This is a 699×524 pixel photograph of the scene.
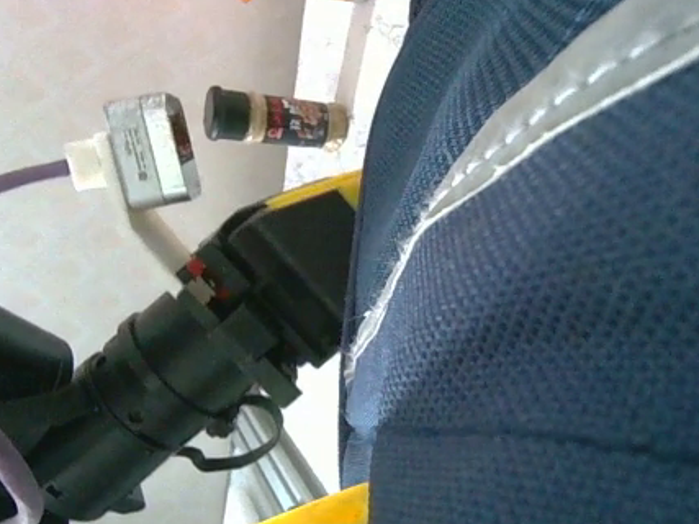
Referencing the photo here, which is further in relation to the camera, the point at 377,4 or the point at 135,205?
the point at 377,4

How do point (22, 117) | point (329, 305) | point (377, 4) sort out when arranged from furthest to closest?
point (22, 117) > point (377, 4) > point (329, 305)

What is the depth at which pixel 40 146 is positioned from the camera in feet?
2.06

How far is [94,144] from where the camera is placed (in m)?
0.26

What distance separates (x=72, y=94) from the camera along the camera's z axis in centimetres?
62.7

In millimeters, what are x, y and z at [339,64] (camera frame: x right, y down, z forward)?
(-7, -164, 542)

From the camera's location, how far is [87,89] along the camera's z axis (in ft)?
2.07

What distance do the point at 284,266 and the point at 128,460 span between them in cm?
10.4

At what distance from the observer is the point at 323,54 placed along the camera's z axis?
1.874 feet

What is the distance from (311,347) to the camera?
0.26 metres

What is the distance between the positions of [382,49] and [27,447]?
13.61 inches

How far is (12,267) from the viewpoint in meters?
0.64

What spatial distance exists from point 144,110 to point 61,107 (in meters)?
0.42

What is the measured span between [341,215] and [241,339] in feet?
0.20

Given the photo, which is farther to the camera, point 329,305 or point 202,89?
point 202,89

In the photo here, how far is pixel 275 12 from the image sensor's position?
26.78 inches

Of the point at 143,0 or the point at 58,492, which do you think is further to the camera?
the point at 143,0

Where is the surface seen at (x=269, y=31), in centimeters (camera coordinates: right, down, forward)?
(-8.2, -23.9, 68.3)

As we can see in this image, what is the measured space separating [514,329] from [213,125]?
0.46m

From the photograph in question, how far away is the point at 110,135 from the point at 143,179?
0.066 ft

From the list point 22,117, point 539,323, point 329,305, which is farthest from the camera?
point 22,117

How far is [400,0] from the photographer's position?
0.45 meters

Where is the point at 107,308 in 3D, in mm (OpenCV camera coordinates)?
(-248, 48, 692)
